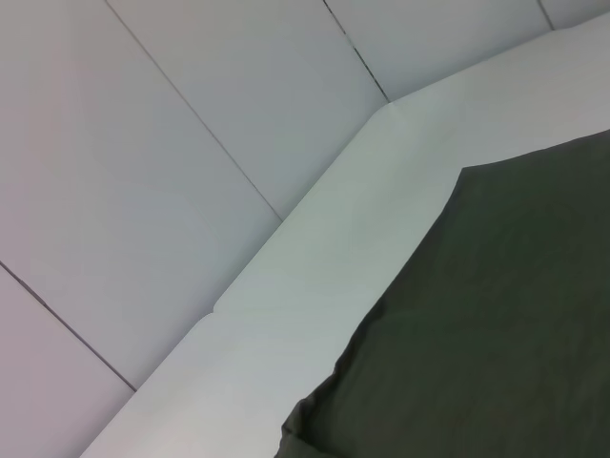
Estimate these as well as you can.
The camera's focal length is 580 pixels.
### Does point (292, 178) or point (435, 333) sit farther from the camera?
point (292, 178)

### Where in the image can you see the table?
(315, 285)

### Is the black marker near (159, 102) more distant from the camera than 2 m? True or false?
no black marker in view

